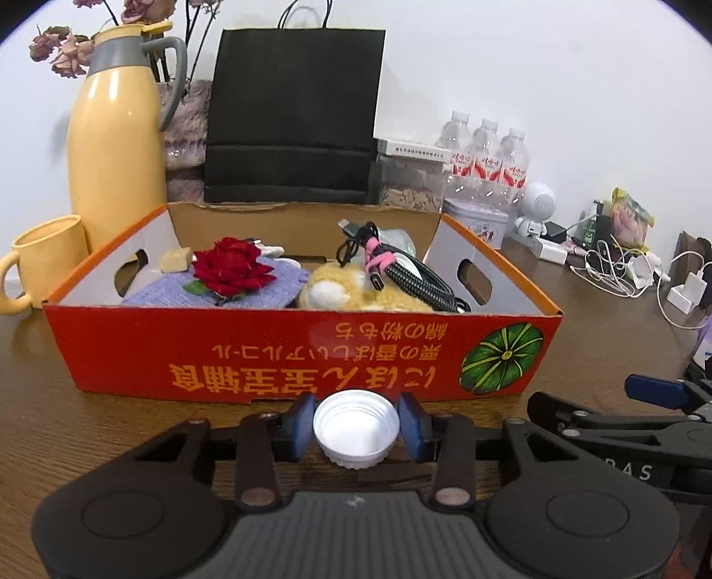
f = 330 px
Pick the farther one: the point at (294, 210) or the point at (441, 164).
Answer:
the point at (441, 164)
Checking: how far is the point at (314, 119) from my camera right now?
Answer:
16.4 in
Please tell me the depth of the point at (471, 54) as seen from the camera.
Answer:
17.6 in
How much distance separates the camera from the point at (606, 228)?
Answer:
23.9 in
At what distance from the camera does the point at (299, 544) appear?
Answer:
1.8 in
